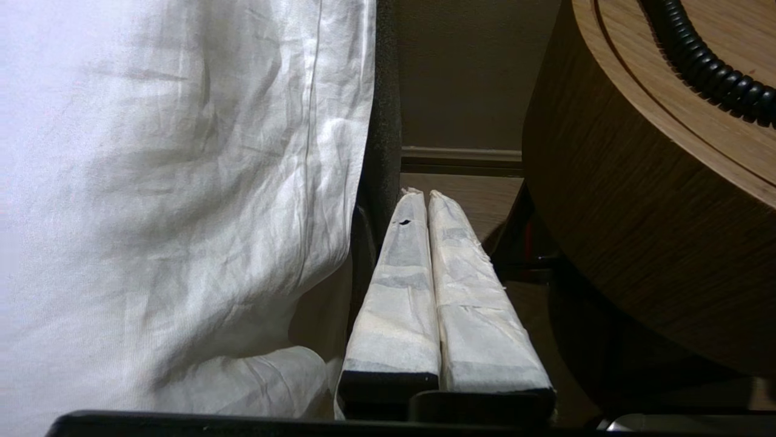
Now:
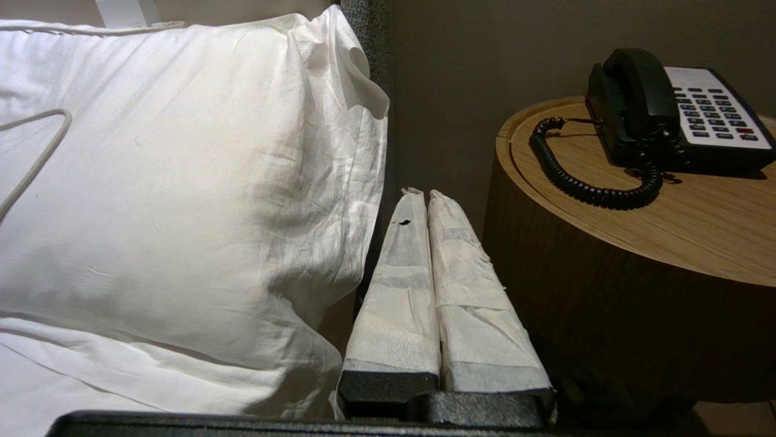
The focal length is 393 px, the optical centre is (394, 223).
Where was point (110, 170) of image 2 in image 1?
out of view
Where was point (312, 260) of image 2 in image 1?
[252, 273]
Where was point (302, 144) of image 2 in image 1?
[200, 34]
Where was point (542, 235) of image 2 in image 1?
[648, 177]
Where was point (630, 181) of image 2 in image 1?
out of view
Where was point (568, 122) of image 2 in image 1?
out of view
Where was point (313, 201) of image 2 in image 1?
[244, 147]
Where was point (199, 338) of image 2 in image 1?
out of view
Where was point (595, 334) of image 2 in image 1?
[696, 315]
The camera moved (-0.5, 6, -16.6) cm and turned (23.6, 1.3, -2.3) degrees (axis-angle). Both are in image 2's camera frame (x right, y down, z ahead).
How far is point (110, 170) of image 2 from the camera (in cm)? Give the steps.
Same point in image 1: out of view, so can't triangulate
Depth ≈ 29.6 cm
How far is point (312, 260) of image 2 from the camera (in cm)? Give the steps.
Same point in image 1: (252, 273)
Lens distortion: small
With the camera's turn undone = (252, 273) rotated by (-23.6, -1.3, 2.3) degrees = (213, 452)
Parallax in y = 452 − 260 = 192 px
Pixels from centre = 452 − 223 = 229 px
Depth = (focal length × move down − pixels from centre × move ahead) ÷ parallax = (393 × 6 − 229 × (-16.6)) ÷ 192 = (2358 − (-3801.4)) ÷ 192 = 6159.4 ÷ 192 = 32.1 cm
